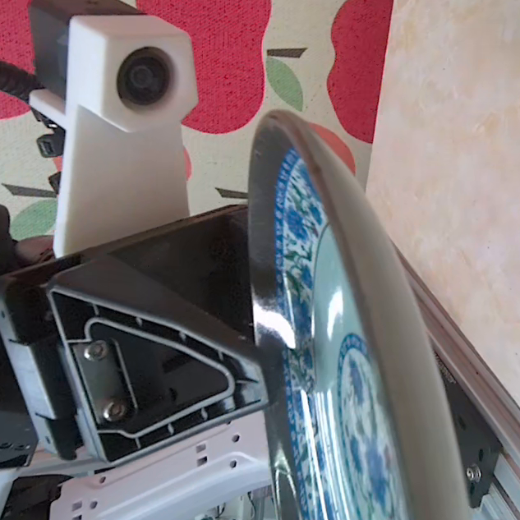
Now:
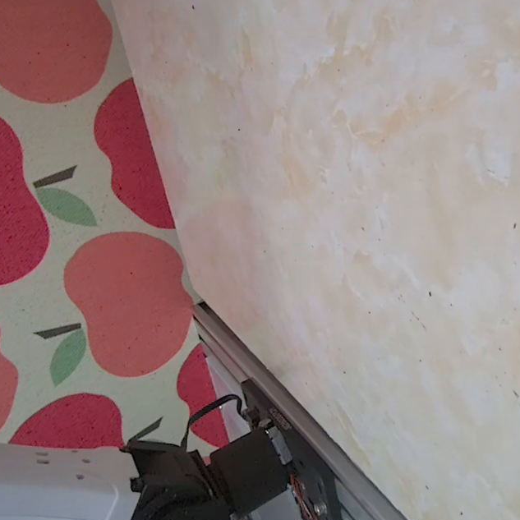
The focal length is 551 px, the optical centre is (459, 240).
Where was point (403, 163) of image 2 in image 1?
out of view
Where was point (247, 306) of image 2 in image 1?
[455, 250]
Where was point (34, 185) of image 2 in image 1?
[267, 52]
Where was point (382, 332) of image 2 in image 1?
out of view
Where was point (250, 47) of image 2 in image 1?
out of view
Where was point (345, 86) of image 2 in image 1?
out of view
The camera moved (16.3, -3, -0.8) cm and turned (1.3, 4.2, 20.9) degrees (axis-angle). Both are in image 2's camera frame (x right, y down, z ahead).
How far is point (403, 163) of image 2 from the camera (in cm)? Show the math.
Match in image 1: out of view, so can't triangulate
Depth by eye ≈ 23.1 cm
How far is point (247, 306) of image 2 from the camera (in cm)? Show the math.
Match in image 1: (455, 250)
Lens distortion: small
Corrected for the turn = (455, 250) rotated by (-1.3, -4.2, -20.9) degrees = (422, 270)
Disparity in x = 422 - 247 = 175 px
Pixels from centre = 422 - 459 = -37 px
Depth = (focal length × move right - pixels from centre × move ahead) / disparity = (551 × 16.3 - (-37) × (-0.8)) / 175 = (8981.3 - 29.6) / 175 = 8951.7 / 175 = 51.2 cm
